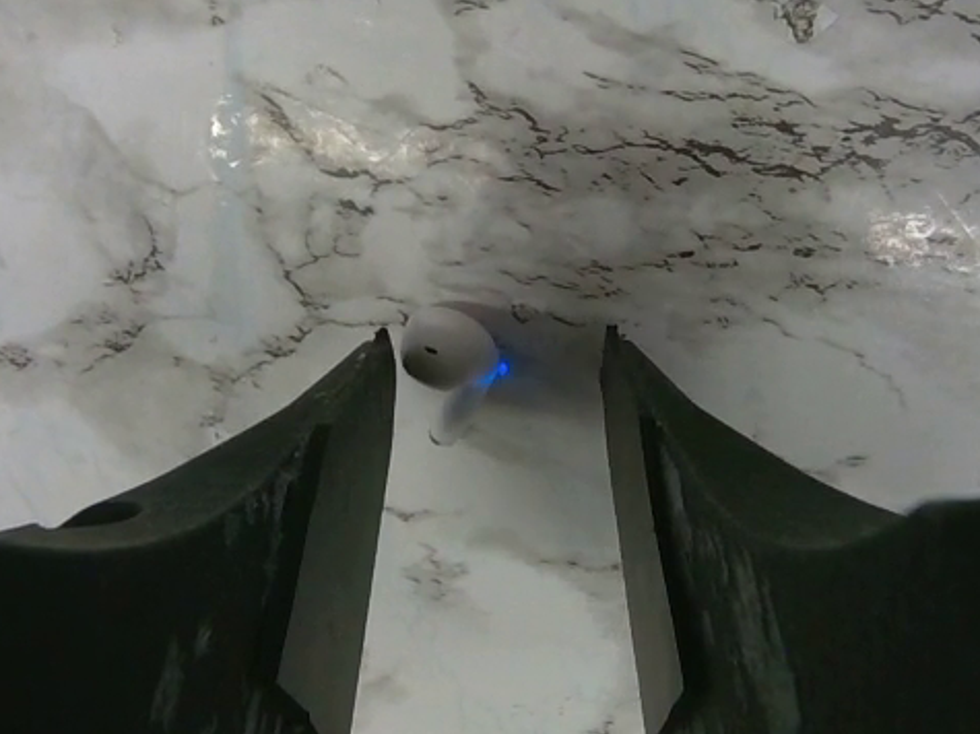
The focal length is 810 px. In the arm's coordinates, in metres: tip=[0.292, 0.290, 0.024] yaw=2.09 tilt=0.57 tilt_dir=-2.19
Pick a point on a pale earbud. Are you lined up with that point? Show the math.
Pale earbud: at (450, 353)
Going straight down, the gripper lands at: (510, 344)
Offset right in the image ≈ -0.010 m
Offset up in the image ≈ -0.001 m
Image right, in the arm's axes = (cos(yaw), sin(yaw)) = (cos(2.09), sin(2.09)) = (-0.496, 0.868)
Image up, in the arm's axes = (-sin(yaw), cos(yaw)) = (-0.868, -0.496)
Move = offset right × image right + offset up × image up = -0.010 × (-0.496, 0.868) + (-0.001) × (-0.868, -0.496) = (0.006, -0.008) m
New position = tip + move = (0.292, 0.290) + (0.006, -0.008) = (0.298, 0.282) m
Length of the move = √(0.006² + (-0.008)²) = 0.010 m
Lined up (within 0.02 m)? 0.010 < 0.02, so yes
